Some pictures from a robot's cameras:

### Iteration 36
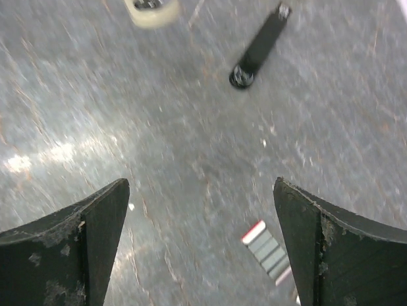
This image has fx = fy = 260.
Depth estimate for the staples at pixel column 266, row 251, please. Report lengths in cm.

Approximately 33.6 centimeters.

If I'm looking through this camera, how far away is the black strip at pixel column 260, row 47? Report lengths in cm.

Approximately 34.0 centimeters.


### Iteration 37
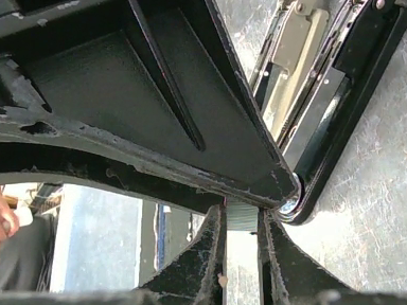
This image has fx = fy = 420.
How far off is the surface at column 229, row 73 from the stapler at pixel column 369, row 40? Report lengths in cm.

Approximately 13.2 centimeters.

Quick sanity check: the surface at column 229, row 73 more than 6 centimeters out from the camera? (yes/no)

Yes.

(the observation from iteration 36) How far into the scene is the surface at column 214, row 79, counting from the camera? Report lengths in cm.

Approximately 38.3 centimeters.


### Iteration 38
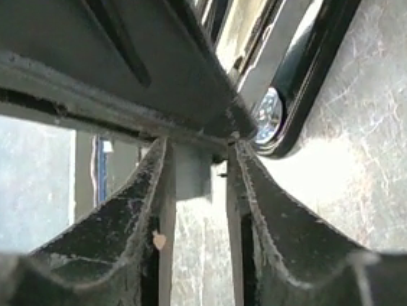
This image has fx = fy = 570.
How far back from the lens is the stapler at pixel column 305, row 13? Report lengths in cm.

Approximately 25.2 centimeters.

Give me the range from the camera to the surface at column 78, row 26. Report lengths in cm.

Approximately 14.0 centimeters.

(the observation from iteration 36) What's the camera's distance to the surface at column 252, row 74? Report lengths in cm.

Approximately 35.7 centimeters.


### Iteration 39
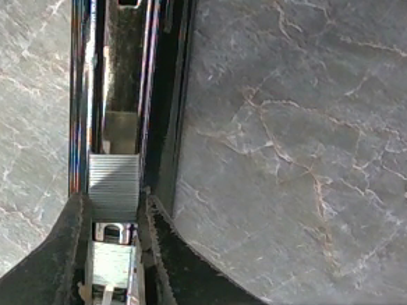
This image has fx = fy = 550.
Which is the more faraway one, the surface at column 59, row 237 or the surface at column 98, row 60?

The surface at column 98, row 60.

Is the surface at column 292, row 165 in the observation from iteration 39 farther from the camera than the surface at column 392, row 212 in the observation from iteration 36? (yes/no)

No.


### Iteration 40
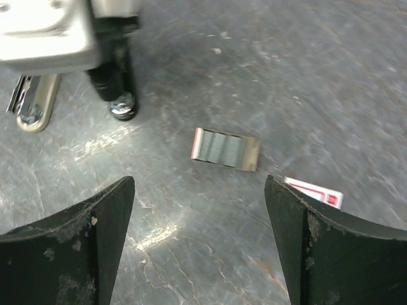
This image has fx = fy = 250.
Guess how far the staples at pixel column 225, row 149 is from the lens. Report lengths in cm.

Approximately 29.7 centimeters.

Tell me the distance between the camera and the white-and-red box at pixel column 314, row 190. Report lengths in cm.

Approximately 28.8 centimeters.

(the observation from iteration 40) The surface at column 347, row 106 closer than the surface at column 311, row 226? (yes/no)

No.

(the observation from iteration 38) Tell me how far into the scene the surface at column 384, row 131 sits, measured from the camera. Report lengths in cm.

Approximately 23.2 centimeters.

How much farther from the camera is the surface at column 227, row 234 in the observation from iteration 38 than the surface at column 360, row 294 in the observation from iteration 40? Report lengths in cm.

24.9 centimeters.

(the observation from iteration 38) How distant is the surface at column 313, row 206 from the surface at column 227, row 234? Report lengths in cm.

Approximately 6.8 centimeters.

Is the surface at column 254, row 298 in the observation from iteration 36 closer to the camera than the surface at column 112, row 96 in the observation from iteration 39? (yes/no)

No.

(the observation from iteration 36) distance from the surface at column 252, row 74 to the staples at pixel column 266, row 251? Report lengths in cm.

Approximately 23.9 centimeters.

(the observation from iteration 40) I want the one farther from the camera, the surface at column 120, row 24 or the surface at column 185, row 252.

The surface at column 185, row 252.

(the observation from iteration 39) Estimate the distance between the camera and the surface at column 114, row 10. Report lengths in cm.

Approximately 12.2 centimeters.

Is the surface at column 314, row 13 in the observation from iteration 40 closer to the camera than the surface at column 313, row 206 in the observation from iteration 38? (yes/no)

No.

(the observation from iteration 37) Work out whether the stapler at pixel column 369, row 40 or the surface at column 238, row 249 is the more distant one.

The surface at column 238, row 249.

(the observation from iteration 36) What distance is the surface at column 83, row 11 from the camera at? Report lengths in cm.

Approximately 37.2 centimeters.

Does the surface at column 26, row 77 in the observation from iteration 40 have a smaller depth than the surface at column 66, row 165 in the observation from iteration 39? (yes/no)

No.

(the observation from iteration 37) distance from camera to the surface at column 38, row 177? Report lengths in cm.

Approximately 15.8 centimeters.

